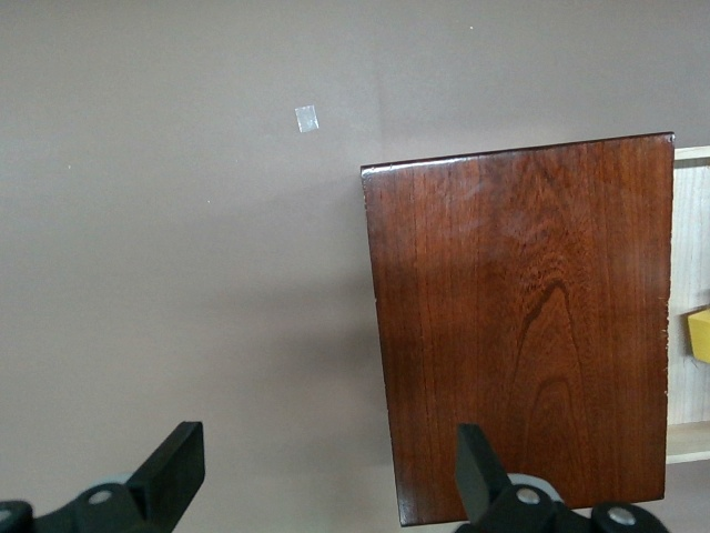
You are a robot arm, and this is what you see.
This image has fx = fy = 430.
**Question:** Which one is less deep in the scene, the surface at (618, 176) or the surface at (350, 167)?
**Answer:** the surface at (618, 176)

**Question:** How far is the surface at (619, 294) from me, looking through this camera, in meters?
**Answer:** It's roughly 0.369 m from the lens.

**Question:** Tell me the distance from the viewpoint to the surface at (88, 456). In meters, please.
**Answer:** Around 0.629 m.

